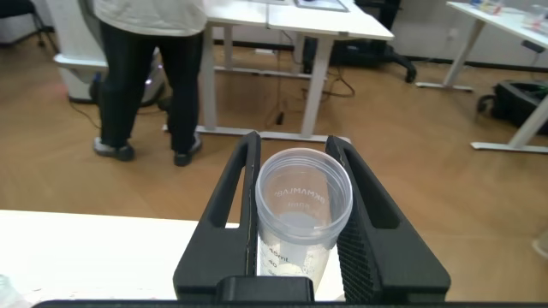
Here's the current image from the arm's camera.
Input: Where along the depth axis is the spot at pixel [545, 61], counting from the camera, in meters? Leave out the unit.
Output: 3.203
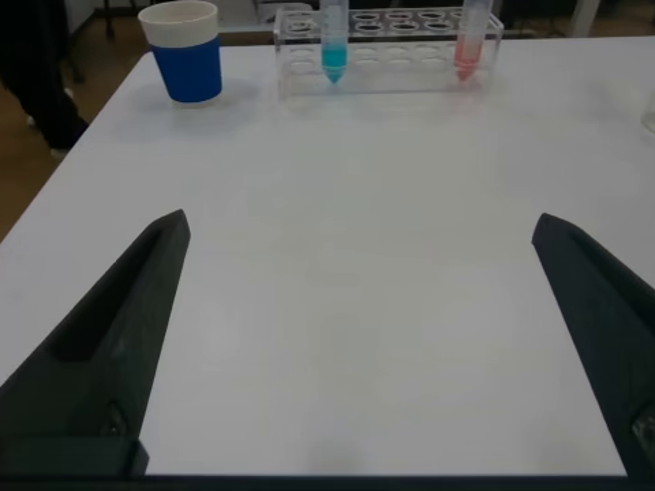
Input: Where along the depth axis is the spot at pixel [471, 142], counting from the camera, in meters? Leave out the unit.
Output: 0.422
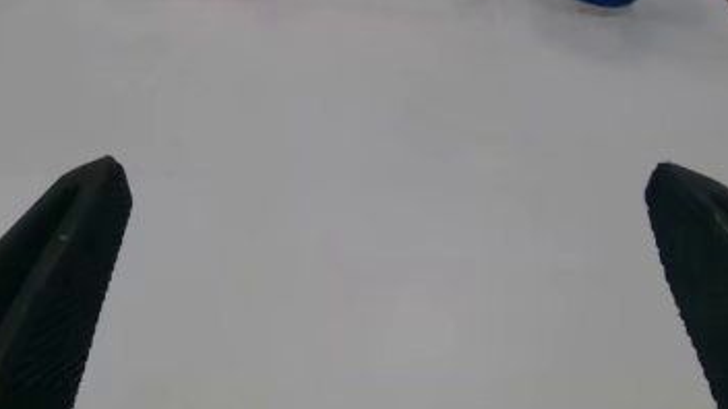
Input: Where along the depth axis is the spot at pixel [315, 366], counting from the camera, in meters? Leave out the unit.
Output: 0.255
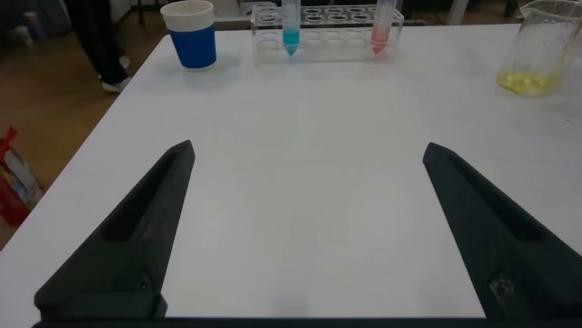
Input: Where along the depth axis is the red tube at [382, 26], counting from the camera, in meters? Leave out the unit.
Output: 0.463
